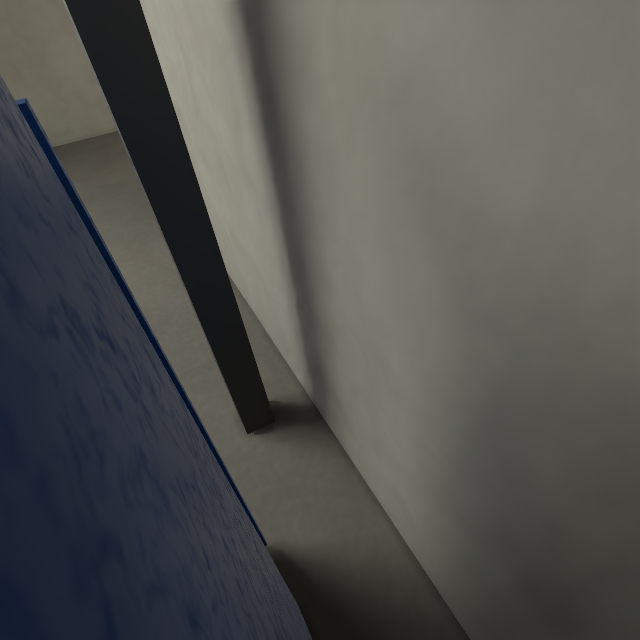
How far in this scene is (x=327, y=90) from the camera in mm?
926

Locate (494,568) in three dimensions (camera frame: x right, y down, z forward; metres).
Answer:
(0.495, 0.704, 1.149)

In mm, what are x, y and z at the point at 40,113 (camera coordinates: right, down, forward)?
(-4627, -3419, 6710)

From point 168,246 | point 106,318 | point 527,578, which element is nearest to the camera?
point 106,318

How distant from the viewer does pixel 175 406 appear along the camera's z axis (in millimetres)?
594

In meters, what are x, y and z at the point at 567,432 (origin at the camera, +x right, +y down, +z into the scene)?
(0.416, 0.189, 0.682)

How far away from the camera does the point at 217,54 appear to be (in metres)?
1.509

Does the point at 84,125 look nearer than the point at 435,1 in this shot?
No

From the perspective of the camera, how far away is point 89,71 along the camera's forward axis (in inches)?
264.00

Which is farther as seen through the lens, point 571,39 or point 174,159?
point 174,159

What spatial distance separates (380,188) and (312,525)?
1710mm

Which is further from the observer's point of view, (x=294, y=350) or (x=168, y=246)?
(x=294, y=350)

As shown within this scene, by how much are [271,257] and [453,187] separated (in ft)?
4.589

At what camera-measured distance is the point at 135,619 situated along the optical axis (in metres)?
0.162

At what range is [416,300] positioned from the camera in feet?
3.102

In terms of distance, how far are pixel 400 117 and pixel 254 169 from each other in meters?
1.051

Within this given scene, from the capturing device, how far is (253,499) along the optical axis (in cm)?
211.7

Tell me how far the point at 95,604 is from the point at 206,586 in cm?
19.2

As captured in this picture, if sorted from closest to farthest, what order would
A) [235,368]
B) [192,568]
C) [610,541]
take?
[192,568] → [610,541] → [235,368]

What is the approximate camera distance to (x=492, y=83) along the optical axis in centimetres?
54.7

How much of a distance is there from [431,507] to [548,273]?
3.569 feet

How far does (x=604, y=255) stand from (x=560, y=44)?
0.248 metres

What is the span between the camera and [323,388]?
2.134 meters
